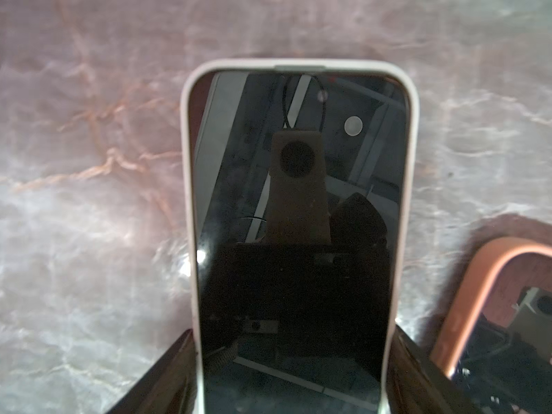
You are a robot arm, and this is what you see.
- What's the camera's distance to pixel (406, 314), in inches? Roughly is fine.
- About 4 inches.
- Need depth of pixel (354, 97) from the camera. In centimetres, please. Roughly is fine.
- About 8 centimetres.
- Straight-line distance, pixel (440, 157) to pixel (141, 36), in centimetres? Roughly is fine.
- About 11 centimetres.
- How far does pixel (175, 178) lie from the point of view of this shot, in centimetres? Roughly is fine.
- About 9 centimetres.
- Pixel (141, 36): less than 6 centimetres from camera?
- No.
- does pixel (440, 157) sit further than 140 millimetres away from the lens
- No.
